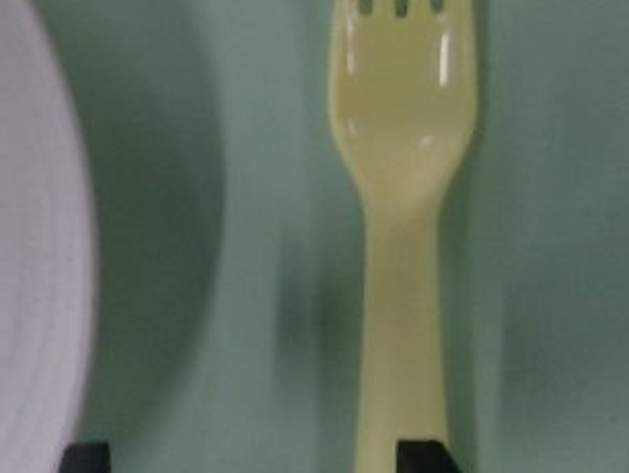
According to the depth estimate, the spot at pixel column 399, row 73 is 17.4 centimeters from the camera.
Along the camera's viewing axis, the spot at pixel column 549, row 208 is 17.8 centimeters out.
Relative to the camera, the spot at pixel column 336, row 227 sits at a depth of 18.4 centimeters.
